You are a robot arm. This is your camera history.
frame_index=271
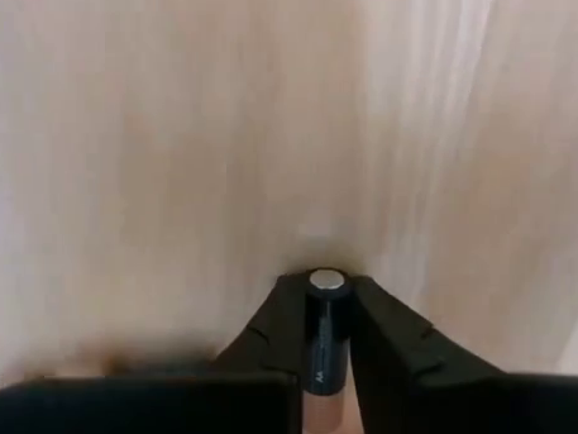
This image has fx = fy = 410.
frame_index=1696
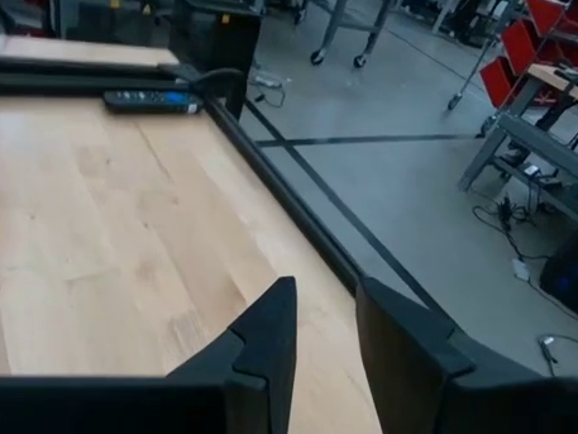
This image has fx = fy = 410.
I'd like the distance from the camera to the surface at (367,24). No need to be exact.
approximately 158 inches
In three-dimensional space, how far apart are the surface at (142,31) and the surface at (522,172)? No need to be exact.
approximately 98 inches
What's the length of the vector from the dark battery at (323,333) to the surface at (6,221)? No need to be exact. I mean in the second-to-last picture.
approximately 4 inches
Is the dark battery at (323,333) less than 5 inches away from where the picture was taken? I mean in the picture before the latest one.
yes
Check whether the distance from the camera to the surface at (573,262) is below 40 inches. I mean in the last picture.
no
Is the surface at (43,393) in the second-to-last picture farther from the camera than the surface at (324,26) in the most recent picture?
no
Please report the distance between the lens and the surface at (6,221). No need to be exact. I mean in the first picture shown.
approximately 4 inches
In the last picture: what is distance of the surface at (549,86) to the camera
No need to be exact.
approximately 93 inches
